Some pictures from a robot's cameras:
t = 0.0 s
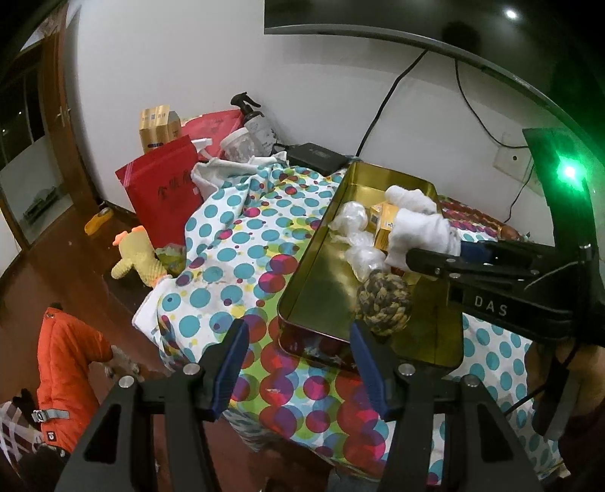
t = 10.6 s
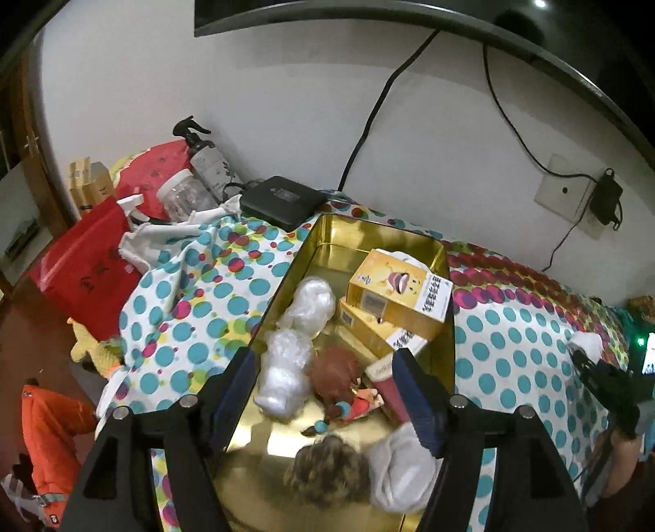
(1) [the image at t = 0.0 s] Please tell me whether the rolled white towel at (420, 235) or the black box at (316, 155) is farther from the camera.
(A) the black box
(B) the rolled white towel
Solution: (A)
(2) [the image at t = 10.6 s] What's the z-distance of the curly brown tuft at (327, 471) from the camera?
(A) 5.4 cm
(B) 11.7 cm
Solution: (B)
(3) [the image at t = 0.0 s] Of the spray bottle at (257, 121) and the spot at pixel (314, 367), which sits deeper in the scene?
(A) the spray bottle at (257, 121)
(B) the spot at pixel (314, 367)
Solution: (A)
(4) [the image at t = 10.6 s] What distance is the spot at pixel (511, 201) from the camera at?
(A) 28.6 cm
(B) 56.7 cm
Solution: (A)
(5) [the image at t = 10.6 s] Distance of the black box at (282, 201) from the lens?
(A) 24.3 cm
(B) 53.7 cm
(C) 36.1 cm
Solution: (C)
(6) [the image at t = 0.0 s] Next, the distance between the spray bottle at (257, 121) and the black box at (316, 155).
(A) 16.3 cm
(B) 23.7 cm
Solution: (A)
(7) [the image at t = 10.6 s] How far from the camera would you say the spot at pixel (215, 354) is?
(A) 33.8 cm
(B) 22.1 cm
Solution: (B)
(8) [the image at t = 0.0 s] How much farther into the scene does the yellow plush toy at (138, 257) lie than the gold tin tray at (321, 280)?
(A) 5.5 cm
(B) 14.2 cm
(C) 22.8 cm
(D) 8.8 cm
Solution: (B)
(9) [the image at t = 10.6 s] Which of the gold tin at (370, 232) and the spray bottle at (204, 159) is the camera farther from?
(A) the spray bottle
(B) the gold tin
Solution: (A)
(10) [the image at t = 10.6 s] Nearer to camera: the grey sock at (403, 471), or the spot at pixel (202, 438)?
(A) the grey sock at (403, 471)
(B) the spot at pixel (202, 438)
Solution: (B)
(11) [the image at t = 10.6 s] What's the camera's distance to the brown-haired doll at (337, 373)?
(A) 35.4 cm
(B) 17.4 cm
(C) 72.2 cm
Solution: (B)
